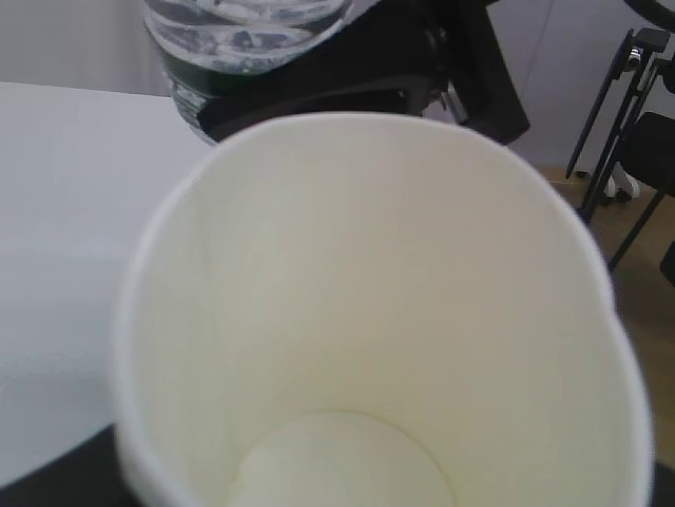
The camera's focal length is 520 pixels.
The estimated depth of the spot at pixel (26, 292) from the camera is 262 millimeters.
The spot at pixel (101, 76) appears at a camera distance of 1065 millimeters.
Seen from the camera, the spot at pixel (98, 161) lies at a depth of 374 millimeters.
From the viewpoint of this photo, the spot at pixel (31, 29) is 824 millimeters away.
